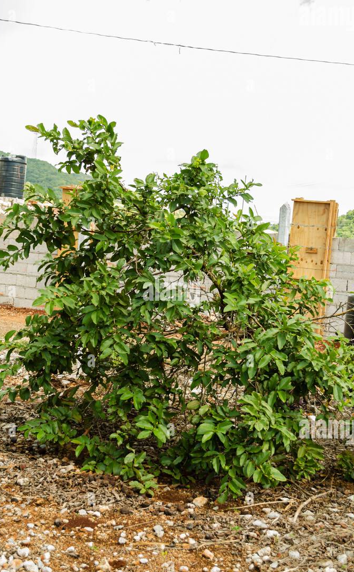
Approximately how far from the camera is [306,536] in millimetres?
2471

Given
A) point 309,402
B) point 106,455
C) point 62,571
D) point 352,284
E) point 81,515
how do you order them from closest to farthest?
point 62,571 → point 81,515 → point 106,455 → point 309,402 → point 352,284

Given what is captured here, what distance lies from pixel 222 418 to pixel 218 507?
0.45 m

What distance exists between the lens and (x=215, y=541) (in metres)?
2.41

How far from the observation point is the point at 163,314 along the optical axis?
315cm

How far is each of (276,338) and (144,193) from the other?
3.47ft

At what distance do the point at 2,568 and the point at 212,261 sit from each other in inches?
65.0

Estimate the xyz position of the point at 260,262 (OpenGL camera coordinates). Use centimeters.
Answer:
(48, 13, -321)

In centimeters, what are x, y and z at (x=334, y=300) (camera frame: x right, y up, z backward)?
(225, -20, -797)

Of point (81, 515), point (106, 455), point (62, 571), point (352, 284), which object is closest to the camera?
point (62, 571)

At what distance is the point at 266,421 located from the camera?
257cm

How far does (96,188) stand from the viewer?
9.67 ft

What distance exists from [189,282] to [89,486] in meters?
1.19

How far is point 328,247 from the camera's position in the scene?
7.79 m

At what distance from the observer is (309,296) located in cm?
346

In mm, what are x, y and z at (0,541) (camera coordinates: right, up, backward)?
(-747, -1075, -2278)

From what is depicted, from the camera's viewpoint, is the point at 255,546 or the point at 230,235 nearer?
the point at 255,546

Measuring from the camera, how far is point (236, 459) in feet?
8.90

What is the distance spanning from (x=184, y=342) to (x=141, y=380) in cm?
31

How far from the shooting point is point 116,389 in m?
2.94

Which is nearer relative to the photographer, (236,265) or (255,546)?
(255,546)

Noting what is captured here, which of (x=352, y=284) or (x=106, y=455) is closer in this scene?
(x=106, y=455)

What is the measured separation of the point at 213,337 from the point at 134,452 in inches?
31.0
